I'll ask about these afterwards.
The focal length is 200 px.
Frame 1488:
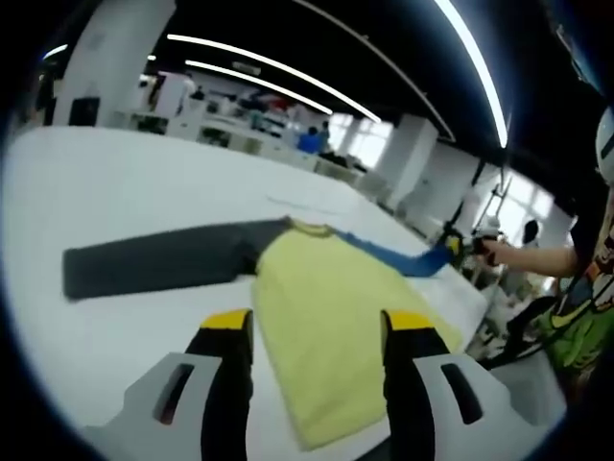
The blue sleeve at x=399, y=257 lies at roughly 560 mm from the camera.
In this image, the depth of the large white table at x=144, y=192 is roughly 314 mm.
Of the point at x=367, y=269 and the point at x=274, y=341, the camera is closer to the point at x=274, y=341.
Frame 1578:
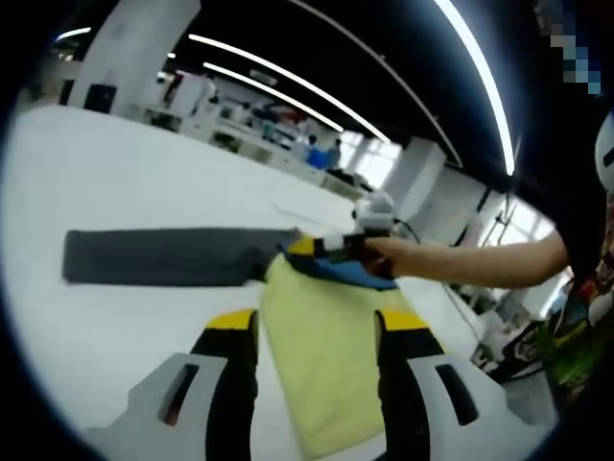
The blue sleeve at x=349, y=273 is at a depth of 413 mm.
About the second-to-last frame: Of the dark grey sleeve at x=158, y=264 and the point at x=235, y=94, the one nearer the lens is the dark grey sleeve at x=158, y=264.
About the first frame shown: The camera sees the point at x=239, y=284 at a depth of 250 mm.
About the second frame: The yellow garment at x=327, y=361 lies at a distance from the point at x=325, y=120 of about 6798 mm.
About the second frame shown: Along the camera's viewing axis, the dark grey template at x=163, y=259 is 202 mm out.
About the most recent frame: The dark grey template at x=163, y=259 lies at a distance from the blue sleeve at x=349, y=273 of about 341 mm.
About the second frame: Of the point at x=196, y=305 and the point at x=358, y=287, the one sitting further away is the point at x=358, y=287.
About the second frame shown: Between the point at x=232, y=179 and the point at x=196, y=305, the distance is 501 mm.
